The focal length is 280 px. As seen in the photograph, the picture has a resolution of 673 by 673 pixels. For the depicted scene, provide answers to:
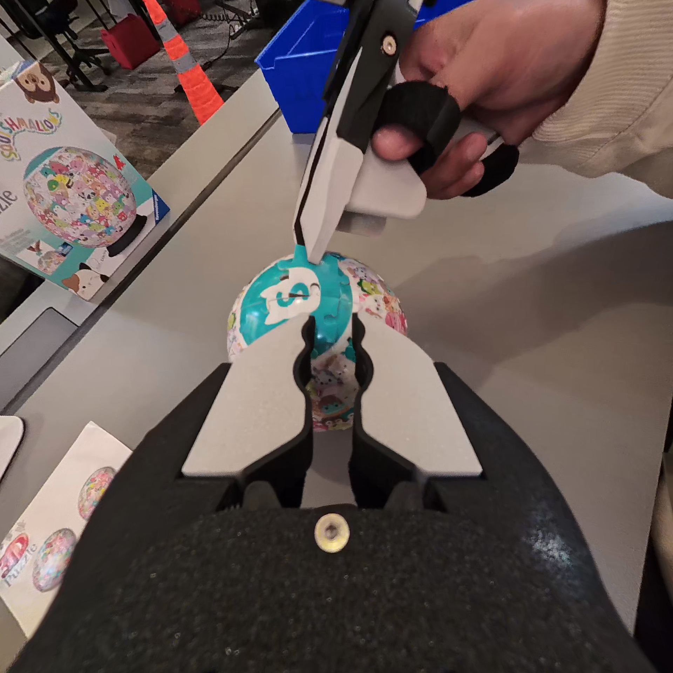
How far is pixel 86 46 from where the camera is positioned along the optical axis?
12.239 ft

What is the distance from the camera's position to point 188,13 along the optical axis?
128.57 inches

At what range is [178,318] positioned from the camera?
0.352m

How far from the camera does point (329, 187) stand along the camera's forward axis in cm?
13.0

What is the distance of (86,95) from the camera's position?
10.047 ft

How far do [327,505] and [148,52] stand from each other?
190.10 inches

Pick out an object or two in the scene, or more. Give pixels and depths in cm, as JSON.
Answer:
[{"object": "puzzle ball", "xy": [284, 291], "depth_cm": 15.6}, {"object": "blue bin", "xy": [302, 73], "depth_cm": 38.3}, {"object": "puzzle box", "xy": [80, 189], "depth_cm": 36.2}, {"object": "orange cone", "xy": [189, 73], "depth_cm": 144.7}, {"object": "grey table", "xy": [510, 327], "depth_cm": 25.1}]

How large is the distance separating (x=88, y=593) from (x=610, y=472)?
27.4cm

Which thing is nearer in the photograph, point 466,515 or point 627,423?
point 466,515

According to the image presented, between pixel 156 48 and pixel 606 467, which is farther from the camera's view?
pixel 156 48

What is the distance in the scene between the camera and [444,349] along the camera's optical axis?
256mm

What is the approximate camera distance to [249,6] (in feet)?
10.140

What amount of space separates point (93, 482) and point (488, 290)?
1.416ft

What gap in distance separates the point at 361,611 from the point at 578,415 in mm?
246

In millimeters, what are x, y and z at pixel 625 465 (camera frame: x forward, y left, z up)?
(192, -196, -88)

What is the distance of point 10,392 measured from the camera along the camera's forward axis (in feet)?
1.199

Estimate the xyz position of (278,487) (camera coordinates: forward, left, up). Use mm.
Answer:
(71, 15, -38)

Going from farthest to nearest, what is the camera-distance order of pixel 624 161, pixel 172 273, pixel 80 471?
pixel 172 273
pixel 80 471
pixel 624 161
